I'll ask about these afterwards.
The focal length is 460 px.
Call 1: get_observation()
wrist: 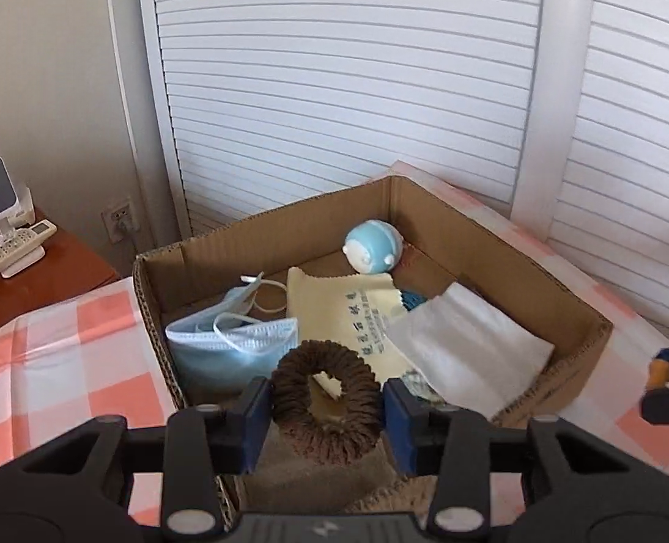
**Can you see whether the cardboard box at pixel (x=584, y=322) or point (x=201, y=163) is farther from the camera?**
point (x=201, y=163)

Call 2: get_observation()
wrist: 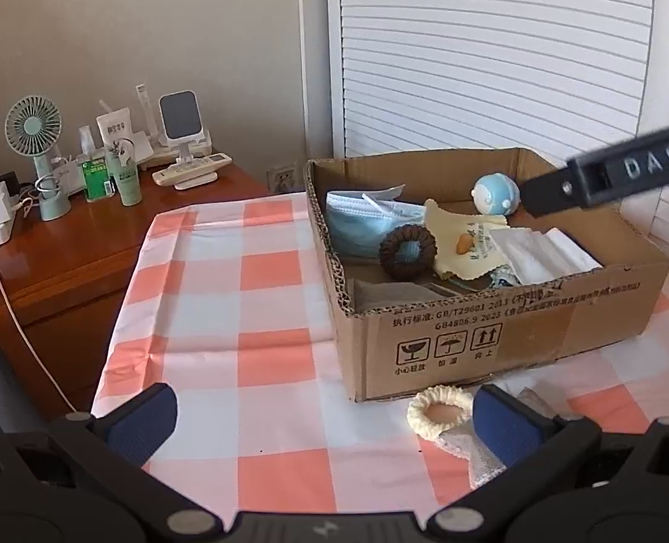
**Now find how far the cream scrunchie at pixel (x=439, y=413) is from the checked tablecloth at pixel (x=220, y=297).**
21.0 cm

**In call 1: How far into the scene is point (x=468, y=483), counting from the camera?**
7.2 cm

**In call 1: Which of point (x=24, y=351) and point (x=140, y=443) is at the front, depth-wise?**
point (x=140, y=443)

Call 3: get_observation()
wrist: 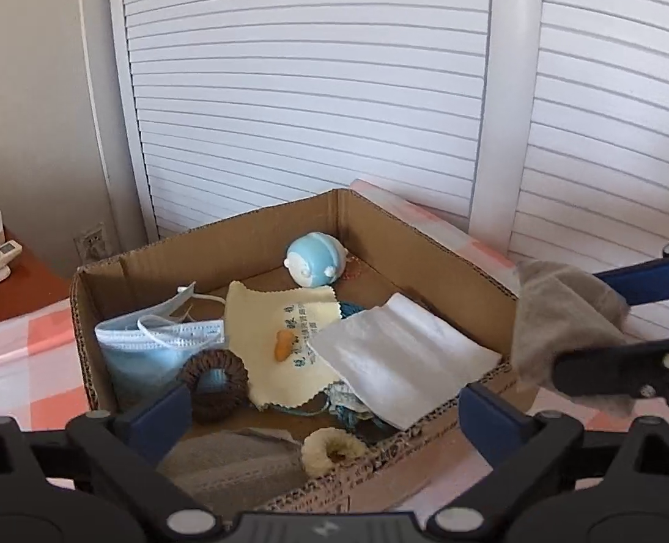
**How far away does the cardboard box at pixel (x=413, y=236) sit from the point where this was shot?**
35.3 cm

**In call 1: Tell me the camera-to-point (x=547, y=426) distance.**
8.8 cm

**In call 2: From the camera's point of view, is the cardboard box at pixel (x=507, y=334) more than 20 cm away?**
yep

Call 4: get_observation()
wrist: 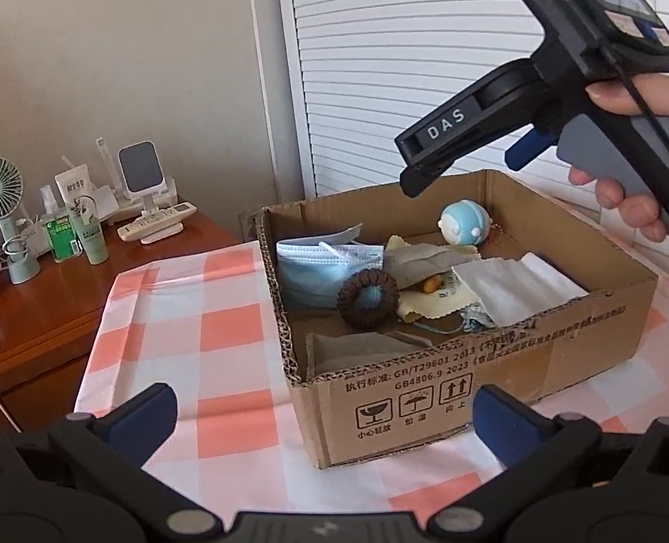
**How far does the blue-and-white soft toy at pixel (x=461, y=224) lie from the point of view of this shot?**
41.8 cm

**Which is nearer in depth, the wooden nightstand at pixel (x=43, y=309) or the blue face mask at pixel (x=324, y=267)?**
the blue face mask

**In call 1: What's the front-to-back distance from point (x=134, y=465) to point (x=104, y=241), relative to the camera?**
85.8 cm

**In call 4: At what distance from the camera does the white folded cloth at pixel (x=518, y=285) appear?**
34.0 cm

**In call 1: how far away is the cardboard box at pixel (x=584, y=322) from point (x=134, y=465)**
28.2 cm

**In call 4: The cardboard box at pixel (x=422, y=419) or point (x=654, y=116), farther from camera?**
the cardboard box at pixel (x=422, y=419)

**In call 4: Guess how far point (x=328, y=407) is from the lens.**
22.6 cm

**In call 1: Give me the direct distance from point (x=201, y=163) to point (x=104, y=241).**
29.7 cm

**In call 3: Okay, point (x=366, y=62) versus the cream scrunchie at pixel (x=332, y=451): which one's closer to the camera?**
the cream scrunchie at pixel (x=332, y=451)

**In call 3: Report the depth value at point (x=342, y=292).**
38.5 cm

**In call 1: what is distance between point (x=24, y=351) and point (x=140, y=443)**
34.6 cm

